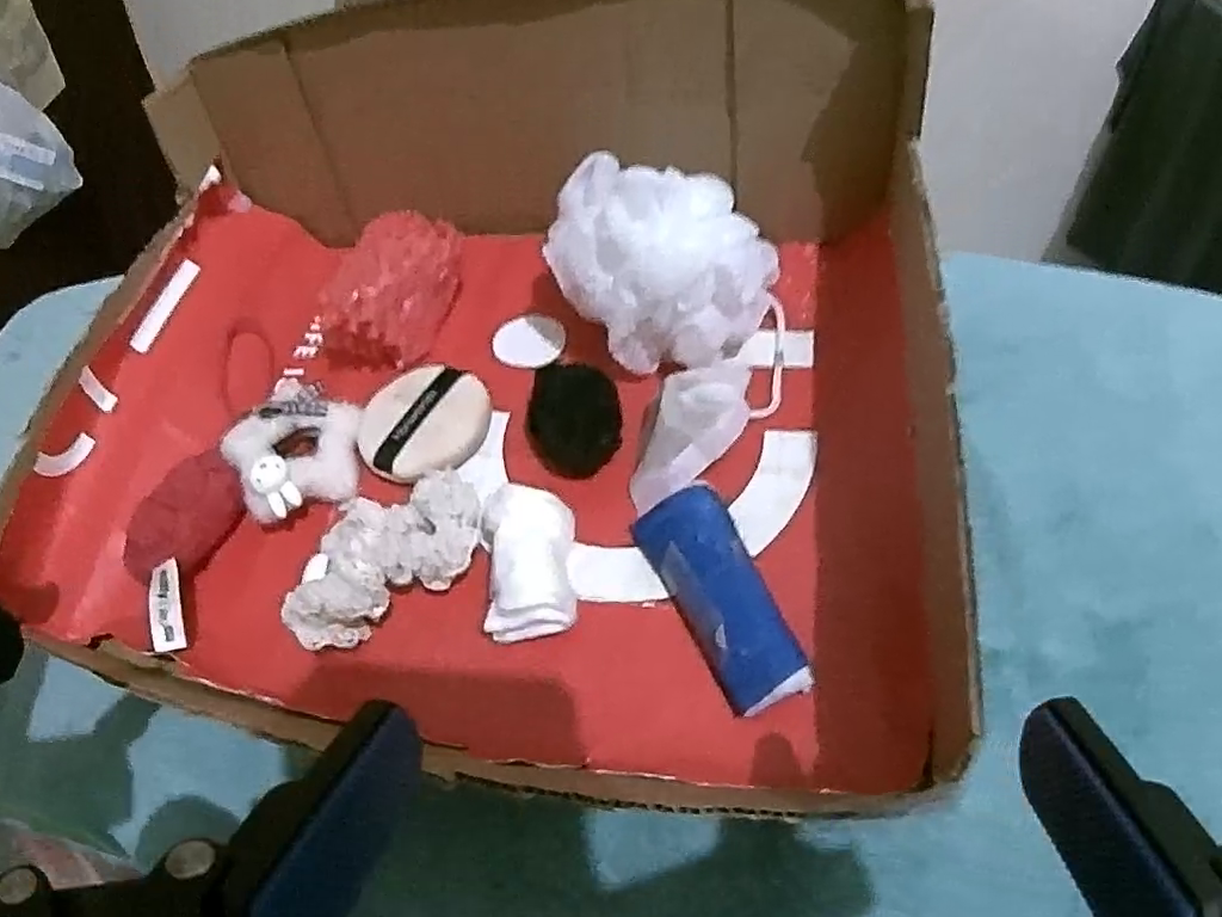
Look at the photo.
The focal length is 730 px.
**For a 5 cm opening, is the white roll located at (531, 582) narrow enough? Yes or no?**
yes

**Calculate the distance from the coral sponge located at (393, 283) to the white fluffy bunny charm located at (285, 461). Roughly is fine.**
8 cm

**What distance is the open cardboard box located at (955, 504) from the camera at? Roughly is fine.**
17 cm

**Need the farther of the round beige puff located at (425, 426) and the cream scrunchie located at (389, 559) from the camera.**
the round beige puff

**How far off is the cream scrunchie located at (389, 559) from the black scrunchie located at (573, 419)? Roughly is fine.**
8 cm

